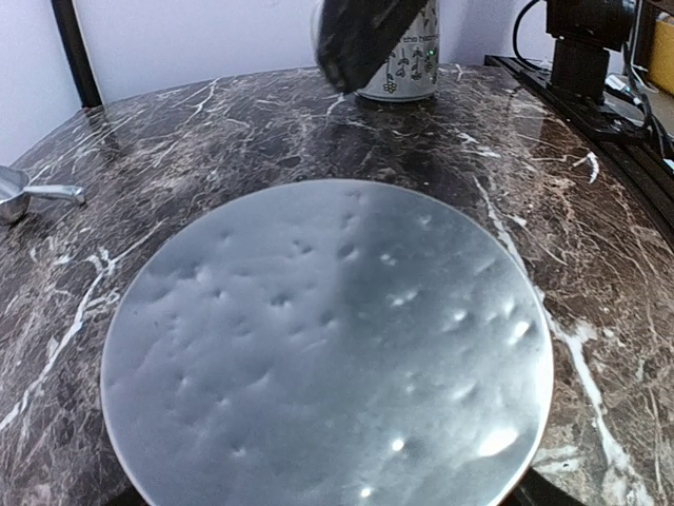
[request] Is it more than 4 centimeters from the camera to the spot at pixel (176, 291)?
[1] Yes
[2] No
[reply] [1]
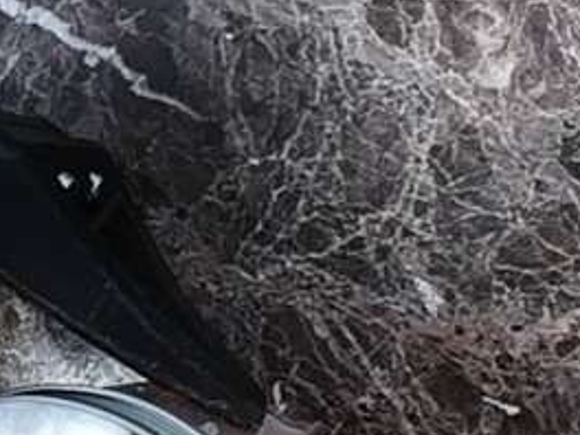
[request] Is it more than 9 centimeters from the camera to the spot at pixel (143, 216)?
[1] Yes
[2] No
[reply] [1]
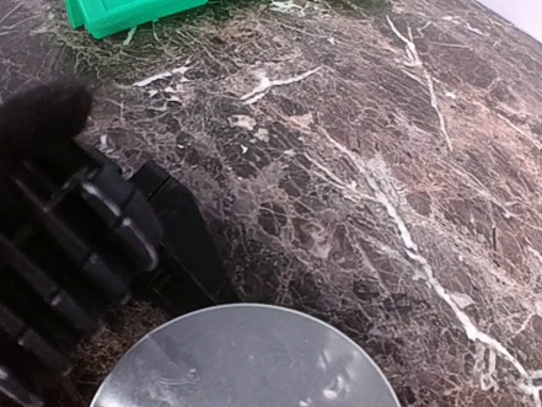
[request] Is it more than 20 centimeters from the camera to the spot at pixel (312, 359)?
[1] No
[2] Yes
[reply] [1]
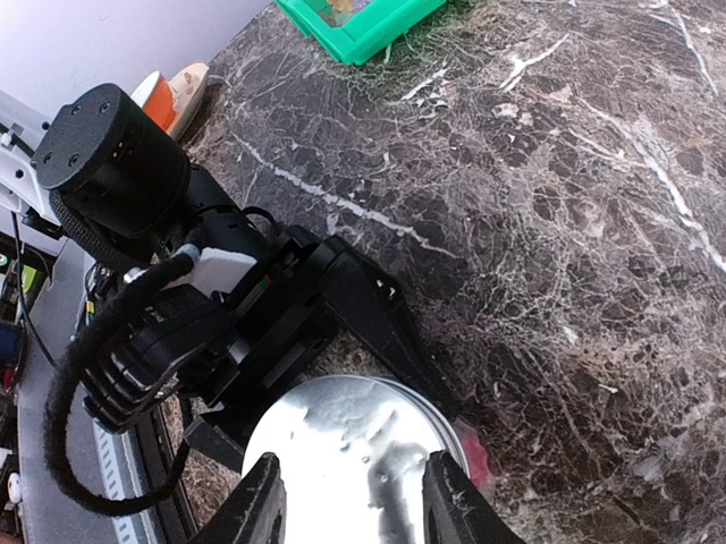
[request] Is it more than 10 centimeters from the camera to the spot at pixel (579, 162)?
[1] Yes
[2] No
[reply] [1]
